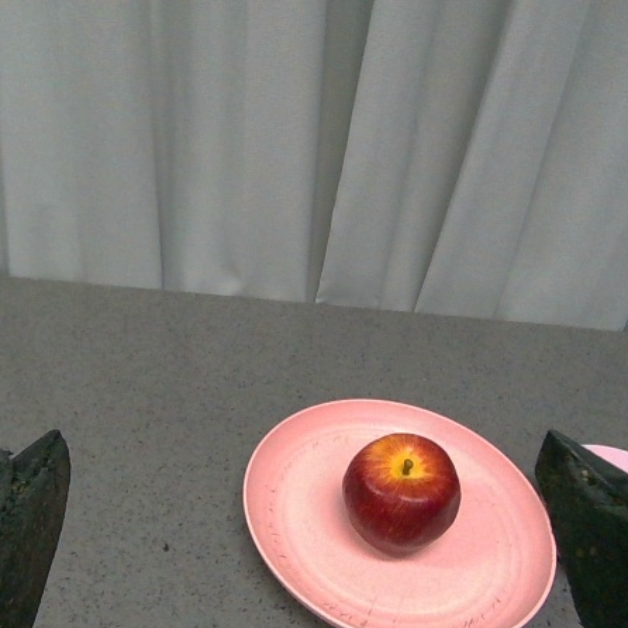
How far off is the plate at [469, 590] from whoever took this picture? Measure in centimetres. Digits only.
38.9
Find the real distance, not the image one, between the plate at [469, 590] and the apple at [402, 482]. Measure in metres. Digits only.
0.094
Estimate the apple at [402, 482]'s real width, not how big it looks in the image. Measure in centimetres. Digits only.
8.2
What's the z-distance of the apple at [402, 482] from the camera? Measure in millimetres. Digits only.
379
